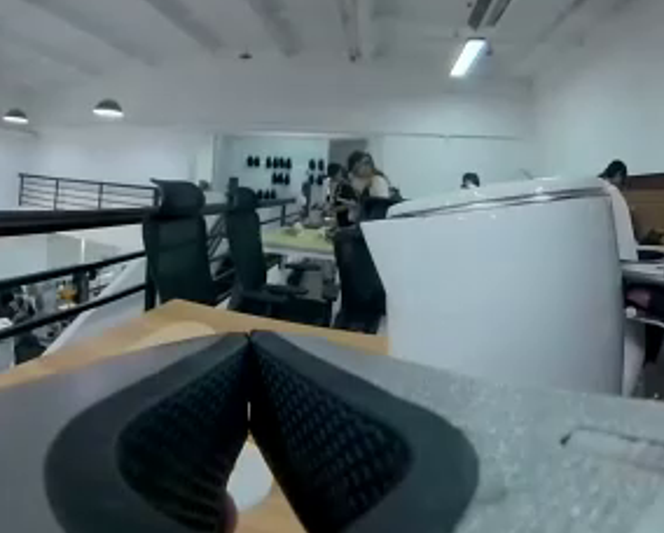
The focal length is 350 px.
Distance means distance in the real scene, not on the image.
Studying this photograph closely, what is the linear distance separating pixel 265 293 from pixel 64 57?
624.6cm

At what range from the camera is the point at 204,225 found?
168.8cm

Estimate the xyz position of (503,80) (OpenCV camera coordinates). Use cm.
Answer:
(296.3, -281.1, 514.9)

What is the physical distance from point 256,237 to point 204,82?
185.54 inches

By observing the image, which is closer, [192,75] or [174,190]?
[174,190]

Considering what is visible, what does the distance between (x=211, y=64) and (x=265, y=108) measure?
1.353 metres

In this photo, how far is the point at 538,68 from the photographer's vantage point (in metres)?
4.778

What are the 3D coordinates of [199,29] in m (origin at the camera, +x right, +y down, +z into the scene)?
(-1.998, -3.673, 4.386)

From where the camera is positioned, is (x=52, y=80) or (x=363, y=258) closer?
(x=363, y=258)

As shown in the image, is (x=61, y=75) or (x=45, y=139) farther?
(x=45, y=139)

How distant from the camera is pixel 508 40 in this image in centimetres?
403.0

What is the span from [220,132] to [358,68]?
2654 mm

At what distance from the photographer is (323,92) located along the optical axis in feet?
17.716

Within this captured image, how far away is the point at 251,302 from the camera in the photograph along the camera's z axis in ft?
6.264

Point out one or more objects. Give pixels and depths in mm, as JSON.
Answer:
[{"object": "kettle", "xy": [503, 281], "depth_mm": 158}]

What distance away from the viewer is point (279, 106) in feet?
18.000

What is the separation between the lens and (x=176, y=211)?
1.439m

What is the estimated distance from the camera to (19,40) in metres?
3.378
